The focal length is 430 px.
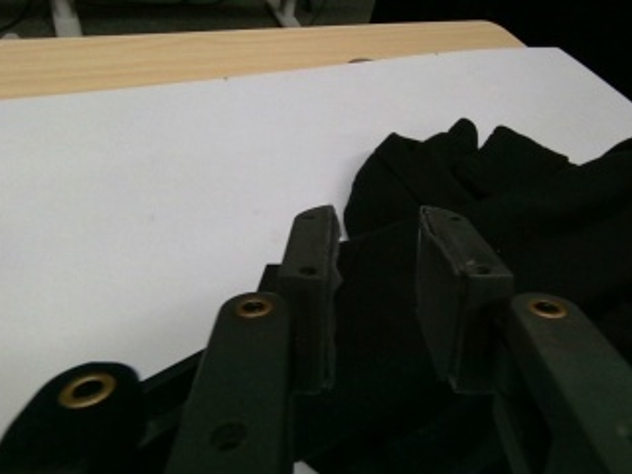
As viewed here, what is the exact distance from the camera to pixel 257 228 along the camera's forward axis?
0.767ft

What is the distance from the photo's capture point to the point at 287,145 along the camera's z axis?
0.28 metres

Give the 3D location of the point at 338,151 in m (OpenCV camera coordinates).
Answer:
(0.016, -0.057, 0.285)

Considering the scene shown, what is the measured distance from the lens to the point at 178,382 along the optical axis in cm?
6.8

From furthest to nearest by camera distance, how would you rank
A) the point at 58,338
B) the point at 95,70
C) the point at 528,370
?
the point at 95,70, the point at 58,338, the point at 528,370

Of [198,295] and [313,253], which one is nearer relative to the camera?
[313,253]

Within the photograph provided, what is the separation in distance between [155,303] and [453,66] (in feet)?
1.09

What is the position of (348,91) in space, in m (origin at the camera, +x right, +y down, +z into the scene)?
(0.026, -0.112, 0.329)

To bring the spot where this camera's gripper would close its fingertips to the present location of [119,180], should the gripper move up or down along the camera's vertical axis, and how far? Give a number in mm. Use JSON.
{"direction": "up", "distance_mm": 37}

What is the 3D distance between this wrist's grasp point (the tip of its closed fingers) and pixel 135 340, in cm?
12.6

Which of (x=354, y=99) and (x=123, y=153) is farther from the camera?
(x=354, y=99)

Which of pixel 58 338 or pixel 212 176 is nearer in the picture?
pixel 58 338

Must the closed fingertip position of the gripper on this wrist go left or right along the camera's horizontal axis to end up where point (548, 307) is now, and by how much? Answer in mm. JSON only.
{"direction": "right", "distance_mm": 21}

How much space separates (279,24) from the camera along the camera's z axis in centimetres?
166.6

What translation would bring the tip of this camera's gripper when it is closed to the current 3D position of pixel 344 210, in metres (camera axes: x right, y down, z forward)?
(-0.001, -0.022, 0.139)

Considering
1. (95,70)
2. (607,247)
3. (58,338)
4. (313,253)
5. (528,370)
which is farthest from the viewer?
(95,70)

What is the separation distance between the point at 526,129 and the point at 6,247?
0.36 metres

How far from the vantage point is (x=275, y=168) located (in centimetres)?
26.4

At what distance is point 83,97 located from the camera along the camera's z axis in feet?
0.89

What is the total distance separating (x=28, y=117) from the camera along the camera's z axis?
0.831 feet

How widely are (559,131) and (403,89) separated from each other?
0.14 meters

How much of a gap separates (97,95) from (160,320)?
0.16m

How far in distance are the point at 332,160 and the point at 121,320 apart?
6.10 inches

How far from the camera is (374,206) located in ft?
0.79

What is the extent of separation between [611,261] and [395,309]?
0.13 metres

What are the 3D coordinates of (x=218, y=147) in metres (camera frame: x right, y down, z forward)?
(-0.059, -0.055, 0.267)

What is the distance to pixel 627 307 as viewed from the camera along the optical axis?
23.1 cm
